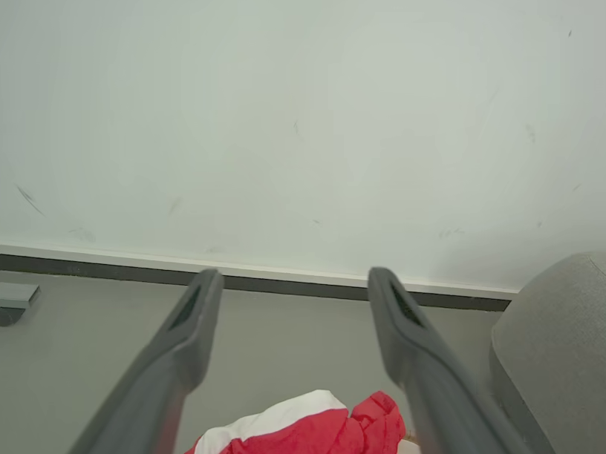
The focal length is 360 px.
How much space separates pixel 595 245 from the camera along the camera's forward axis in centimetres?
85.9

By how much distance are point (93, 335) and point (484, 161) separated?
0.81 m

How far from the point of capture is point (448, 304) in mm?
905

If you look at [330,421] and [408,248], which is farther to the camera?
[408,248]

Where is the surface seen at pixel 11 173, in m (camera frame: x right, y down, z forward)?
(-0.535, -0.100, 0.635)

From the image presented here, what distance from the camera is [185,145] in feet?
2.12

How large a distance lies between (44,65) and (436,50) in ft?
2.05

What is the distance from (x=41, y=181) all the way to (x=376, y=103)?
2.049 feet

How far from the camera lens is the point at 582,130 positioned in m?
0.70

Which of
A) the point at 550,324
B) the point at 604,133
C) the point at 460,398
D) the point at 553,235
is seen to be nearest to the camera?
the point at 460,398

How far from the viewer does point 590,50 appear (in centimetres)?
62.5

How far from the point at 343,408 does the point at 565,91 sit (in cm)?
66.1

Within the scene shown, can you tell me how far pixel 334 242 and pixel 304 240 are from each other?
0.07 meters

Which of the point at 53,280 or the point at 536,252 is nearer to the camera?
the point at 53,280

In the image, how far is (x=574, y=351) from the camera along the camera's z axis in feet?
1.65

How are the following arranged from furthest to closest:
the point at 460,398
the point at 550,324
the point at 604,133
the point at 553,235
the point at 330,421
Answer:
the point at 553,235, the point at 604,133, the point at 550,324, the point at 330,421, the point at 460,398

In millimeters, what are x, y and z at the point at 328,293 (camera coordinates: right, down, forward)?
(62, 159, 855)

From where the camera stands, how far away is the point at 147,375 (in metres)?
0.07

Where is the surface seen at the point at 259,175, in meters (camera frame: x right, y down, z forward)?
(-0.082, -0.097, 0.689)

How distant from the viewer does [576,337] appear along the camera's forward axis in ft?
1.66

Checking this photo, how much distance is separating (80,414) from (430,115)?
2.498 feet

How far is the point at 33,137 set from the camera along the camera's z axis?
609mm

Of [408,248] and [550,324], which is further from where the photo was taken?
[408,248]
